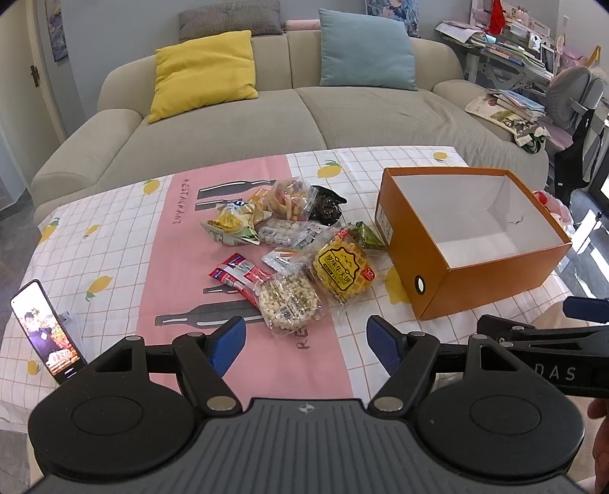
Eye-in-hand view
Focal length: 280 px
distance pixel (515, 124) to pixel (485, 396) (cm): 125.1
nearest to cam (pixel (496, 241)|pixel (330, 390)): pixel (330, 390)
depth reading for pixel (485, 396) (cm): 5.5
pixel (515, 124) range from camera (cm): 82.7
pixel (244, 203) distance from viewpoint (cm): 46.4
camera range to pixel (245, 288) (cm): 39.7
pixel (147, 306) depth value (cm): 39.2
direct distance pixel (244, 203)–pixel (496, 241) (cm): 48.0
